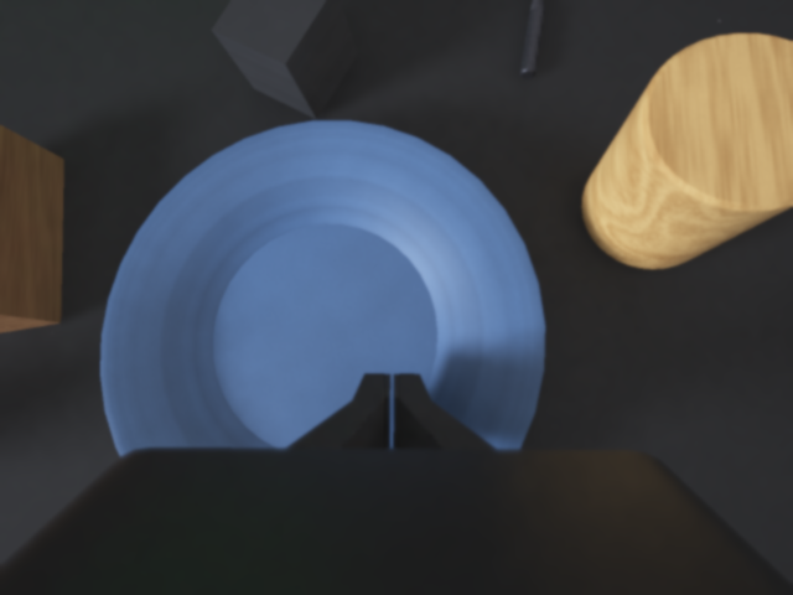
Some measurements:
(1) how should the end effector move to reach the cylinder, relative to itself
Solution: Right 6.6 centimetres, up 7.0 centimetres, back 2.7 centimetres.
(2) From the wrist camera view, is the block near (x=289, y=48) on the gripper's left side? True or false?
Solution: True.
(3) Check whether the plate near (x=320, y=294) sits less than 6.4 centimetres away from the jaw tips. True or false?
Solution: True.
